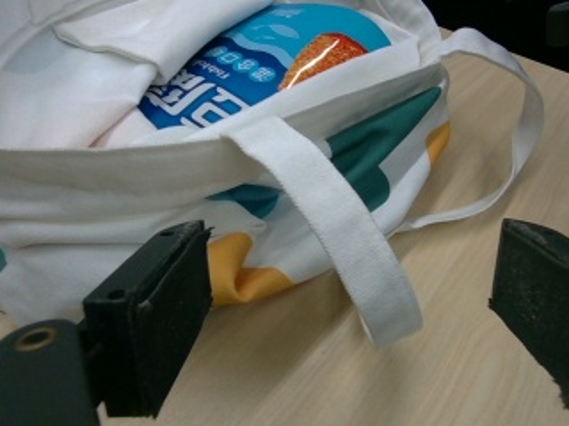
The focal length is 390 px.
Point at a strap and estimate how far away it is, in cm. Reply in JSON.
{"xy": [322, 196], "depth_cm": 14.1}
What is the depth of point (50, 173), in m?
0.144
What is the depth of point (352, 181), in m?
0.220
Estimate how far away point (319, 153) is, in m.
0.149
